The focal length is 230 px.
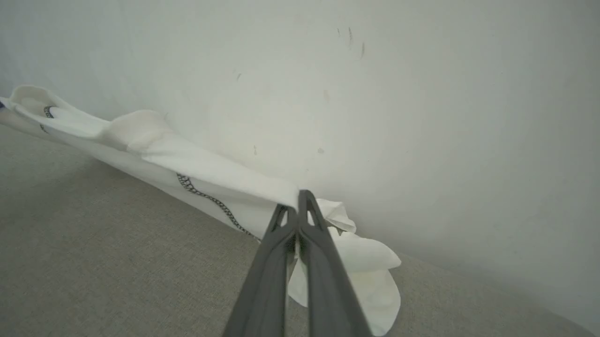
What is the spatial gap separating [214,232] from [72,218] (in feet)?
0.54

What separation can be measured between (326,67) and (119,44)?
392 mm

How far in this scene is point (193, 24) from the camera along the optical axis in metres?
0.33

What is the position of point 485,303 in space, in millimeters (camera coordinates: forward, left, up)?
(267, -225, -163)

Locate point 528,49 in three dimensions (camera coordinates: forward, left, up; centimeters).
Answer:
(20.9, -22.2, 11.5)

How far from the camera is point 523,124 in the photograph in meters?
0.24

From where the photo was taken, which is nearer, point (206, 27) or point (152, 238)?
point (152, 238)

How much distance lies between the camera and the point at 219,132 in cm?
43.4

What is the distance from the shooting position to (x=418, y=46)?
244 millimetres

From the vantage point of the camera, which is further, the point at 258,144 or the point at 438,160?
the point at 258,144

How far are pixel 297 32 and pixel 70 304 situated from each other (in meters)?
0.36

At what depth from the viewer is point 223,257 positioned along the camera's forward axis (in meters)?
0.25

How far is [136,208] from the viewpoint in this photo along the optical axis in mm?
289

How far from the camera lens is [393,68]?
0.27m

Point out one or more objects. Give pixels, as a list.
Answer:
- garment (187, 173)

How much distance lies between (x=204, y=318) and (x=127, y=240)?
0.412 ft

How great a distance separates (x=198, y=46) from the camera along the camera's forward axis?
0.35 m

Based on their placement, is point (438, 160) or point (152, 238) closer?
point (152, 238)
